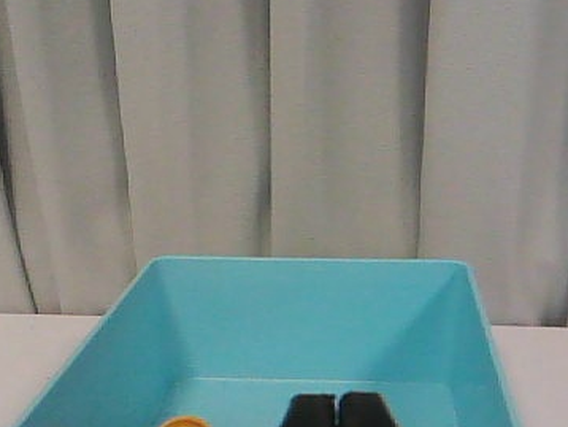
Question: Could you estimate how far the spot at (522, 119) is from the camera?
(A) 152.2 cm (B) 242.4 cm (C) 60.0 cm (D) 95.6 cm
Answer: (C)

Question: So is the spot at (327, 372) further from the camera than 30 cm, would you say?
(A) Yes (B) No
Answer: (A)

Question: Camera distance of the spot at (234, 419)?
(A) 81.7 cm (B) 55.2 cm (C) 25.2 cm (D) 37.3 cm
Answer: (B)

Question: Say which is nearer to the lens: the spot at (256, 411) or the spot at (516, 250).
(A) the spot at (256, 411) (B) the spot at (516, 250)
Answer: (A)

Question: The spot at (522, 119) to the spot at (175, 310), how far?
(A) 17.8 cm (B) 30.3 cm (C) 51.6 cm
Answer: (B)

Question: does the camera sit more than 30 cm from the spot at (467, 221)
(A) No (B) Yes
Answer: (B)

